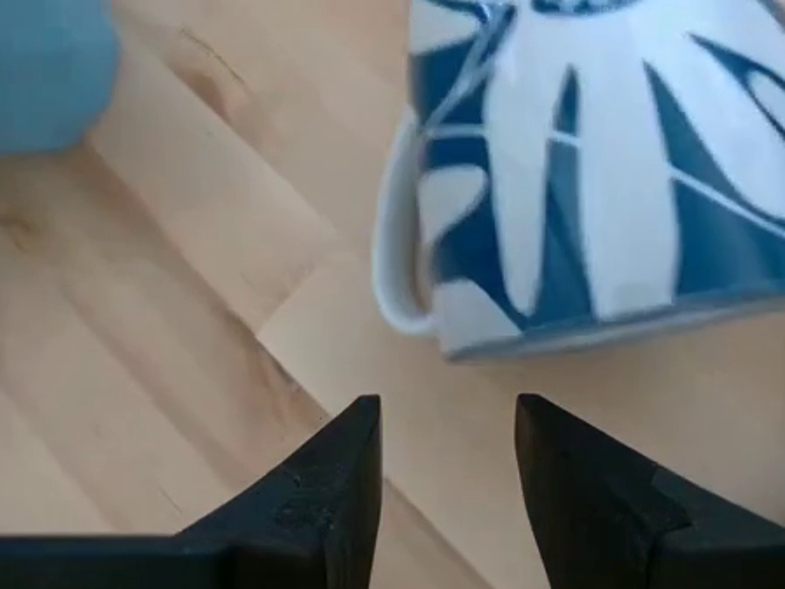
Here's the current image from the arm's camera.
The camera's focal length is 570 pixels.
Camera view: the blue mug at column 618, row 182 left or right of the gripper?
Right
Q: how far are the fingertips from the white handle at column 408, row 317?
~0.069 m
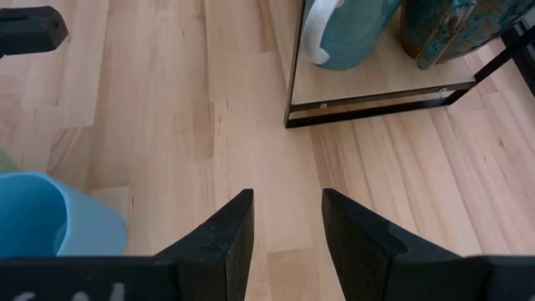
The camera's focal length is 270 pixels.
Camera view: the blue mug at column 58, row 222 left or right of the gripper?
Left
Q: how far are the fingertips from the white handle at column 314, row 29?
~0.144 m
